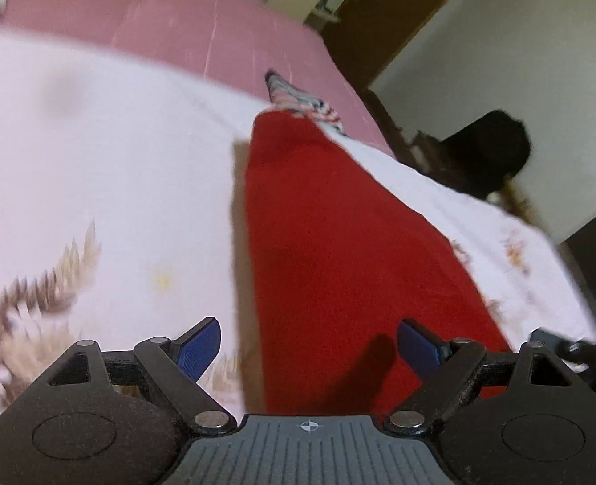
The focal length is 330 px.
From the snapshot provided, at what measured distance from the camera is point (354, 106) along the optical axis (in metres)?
1.307

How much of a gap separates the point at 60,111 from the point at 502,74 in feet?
9.643

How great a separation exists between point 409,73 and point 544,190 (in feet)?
6.179

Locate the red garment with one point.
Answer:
[332, 247]

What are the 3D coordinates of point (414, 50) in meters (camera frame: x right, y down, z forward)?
(1.191, -2.012, 2.897)

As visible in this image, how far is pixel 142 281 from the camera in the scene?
0.195 metres

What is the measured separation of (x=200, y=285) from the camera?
21.8 cm

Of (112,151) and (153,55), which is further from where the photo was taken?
(153,55)

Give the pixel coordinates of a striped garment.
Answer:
(306, 102)

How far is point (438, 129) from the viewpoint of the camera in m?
2.630

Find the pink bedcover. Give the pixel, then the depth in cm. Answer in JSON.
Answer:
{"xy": [221, 33], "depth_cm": 106.3}

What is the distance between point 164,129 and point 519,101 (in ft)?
8.797

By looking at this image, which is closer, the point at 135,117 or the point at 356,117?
the point at 135,117

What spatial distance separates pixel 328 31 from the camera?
2628 millimetres

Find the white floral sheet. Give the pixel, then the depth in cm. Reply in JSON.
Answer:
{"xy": [87, 158], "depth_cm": 21.8}

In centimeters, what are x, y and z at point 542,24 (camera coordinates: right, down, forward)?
(199.1, -182.0, 172.6)

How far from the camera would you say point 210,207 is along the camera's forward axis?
26.1 cm

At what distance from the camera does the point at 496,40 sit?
2.124 m

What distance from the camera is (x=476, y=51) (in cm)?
229.8

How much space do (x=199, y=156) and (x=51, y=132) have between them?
139 millimetres

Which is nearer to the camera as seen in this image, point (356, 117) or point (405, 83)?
point (356, 117)
